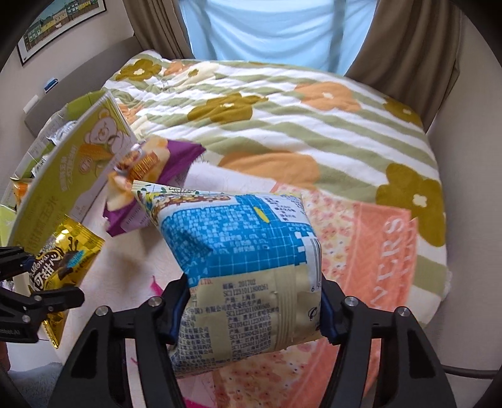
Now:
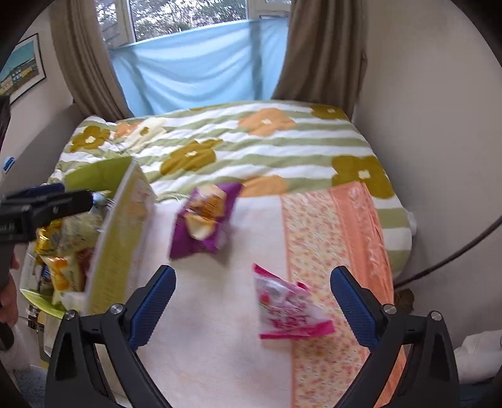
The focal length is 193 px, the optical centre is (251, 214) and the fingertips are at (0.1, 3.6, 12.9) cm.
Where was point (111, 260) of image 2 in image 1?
[43, 200]
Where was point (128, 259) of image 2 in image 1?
[69, 204]
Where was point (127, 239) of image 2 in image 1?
[71, 182]
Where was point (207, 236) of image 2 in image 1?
[118, 209]
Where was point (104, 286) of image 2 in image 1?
[32, 225]
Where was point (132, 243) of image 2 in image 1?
[79, 188]
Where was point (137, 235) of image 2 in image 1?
[90, 180]
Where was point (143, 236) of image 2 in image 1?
[100, 182]
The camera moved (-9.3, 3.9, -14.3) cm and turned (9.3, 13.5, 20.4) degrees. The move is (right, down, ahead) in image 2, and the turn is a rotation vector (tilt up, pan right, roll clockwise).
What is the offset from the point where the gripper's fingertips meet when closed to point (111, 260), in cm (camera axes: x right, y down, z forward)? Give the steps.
Same point in image 1: (43, 200)
Lens distortion: too large to triangulate
Depth by eye ≈ 20.9 cm
Right of the camera ≈ -19.4 cm
Down from the camera ≈ 6.3 cm
From the fingertips = (right, down, depth) - fingertips = (-19.4, 6.3, 20.9) - (0.1, 3.6, 12.9) = (-19.5, 2.7, 8.0) cm
Between the fingers? no
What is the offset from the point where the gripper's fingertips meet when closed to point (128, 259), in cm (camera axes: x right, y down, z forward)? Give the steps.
Same point in image 1: (69, 204)
Lens distortion: too large to triangulate
Depth by eye ≈ 25.4 cm
Right of the camera ≈ -19.4 cm
Down from the camera ≈ 7.1 cm
From the fingertips = (right, down, depth) - fingertips = (-19.4, 7.1, 25.4) - (0.1, 3.6, 12.9) = (-19.5, 3.5, 12.5) cm
Between the fingers? no
